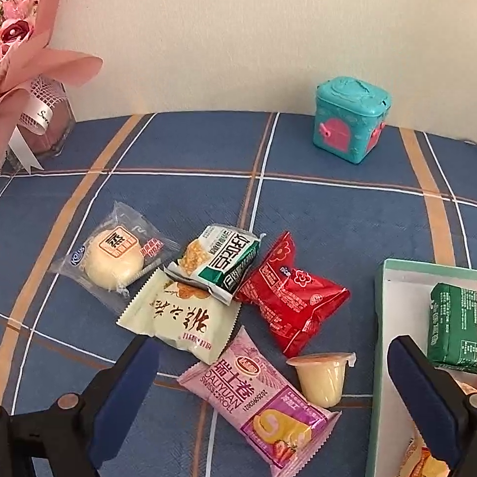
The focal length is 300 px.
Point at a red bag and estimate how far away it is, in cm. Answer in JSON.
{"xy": [292, 296], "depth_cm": 21.1}
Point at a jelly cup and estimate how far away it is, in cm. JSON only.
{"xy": [322, 378], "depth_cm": 18.9}
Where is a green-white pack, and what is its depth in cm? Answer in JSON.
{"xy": [223, 257], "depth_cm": 24.5}
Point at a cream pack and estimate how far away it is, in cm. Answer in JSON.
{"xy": [179, 316], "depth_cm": 22.0}
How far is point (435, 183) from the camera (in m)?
0.333
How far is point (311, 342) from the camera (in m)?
0.232
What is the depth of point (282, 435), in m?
0.163
